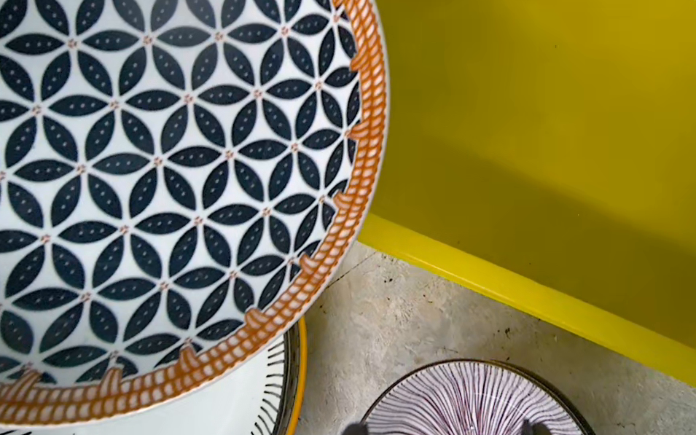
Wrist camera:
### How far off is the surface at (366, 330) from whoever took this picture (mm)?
325

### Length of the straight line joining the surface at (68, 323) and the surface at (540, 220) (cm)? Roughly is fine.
24

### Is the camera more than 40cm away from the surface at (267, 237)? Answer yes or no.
no

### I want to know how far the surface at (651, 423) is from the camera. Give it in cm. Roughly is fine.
26

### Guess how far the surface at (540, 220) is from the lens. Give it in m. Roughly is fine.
0.29

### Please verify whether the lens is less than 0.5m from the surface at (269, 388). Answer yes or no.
yes

